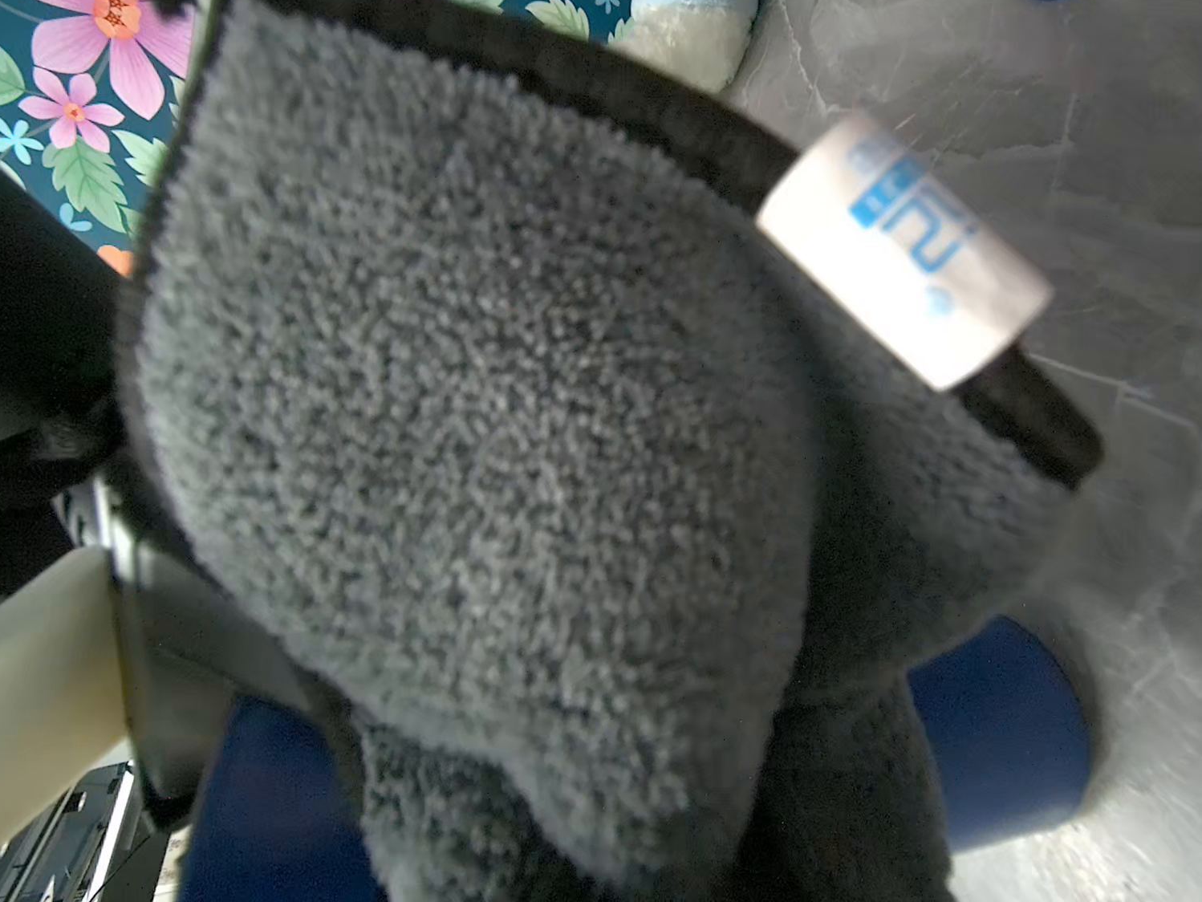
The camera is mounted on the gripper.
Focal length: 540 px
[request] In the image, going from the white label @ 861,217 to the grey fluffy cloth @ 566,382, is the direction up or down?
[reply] Down.
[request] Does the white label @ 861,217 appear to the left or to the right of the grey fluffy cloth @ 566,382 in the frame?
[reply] Right.
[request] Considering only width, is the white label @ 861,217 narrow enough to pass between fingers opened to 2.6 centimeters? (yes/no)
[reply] Yes.
